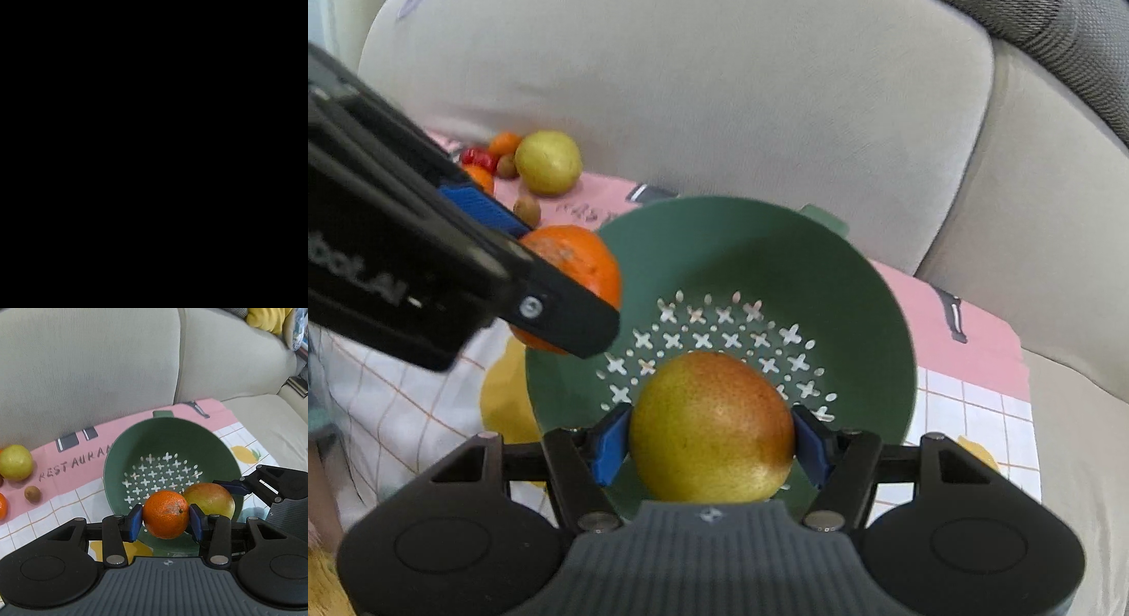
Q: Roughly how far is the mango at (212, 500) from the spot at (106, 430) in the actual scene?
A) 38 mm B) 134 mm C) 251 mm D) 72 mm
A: C
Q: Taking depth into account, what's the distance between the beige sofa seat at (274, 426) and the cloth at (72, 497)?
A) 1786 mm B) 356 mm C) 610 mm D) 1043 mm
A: C
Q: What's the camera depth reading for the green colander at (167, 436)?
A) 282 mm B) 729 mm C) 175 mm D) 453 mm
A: A
